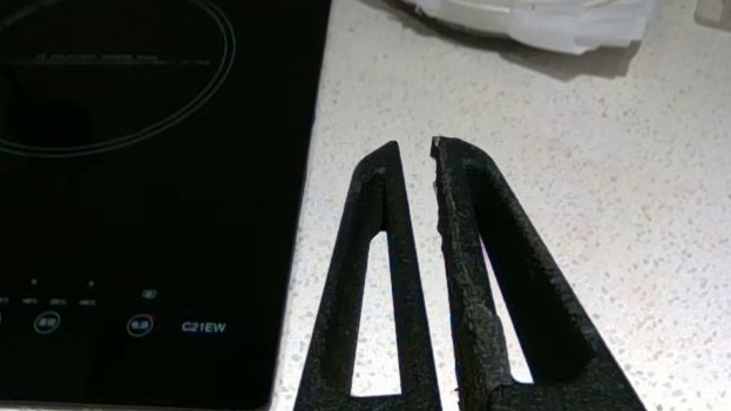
nearer of the spot at 170,47 and the spot at 243,236 = spot at 243,236
estimated depth of the spot at 85,156 (cm) = 46
the spot at 60,408 distance to camera (cm) = 35
further back: the spot at 246,175 or the spot at 38,405 = spot at 246,175
depth of the spot at 204,255 (cm) = 40
